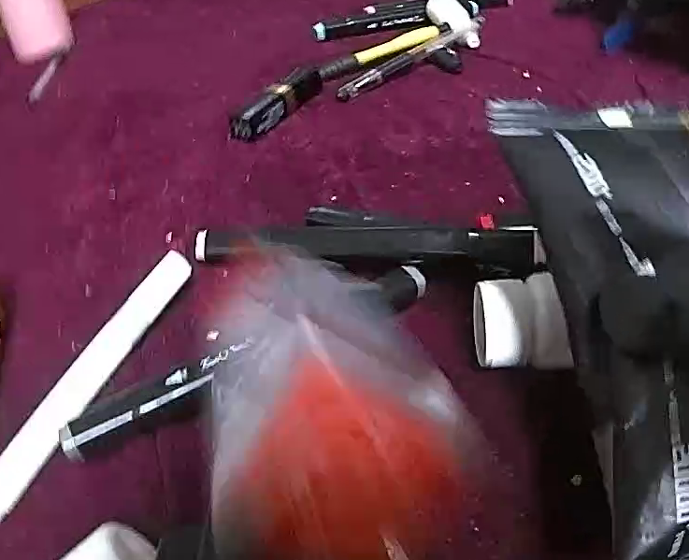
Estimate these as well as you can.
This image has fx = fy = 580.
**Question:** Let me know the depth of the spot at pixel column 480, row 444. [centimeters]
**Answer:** 18.2 cm

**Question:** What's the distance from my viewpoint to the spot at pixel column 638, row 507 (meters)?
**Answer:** 0.110 m

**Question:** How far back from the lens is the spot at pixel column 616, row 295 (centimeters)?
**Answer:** 12.9 cm

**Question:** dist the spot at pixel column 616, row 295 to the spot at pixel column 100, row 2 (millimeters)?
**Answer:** 693 mm

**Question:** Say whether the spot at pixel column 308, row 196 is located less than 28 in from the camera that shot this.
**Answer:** Yes

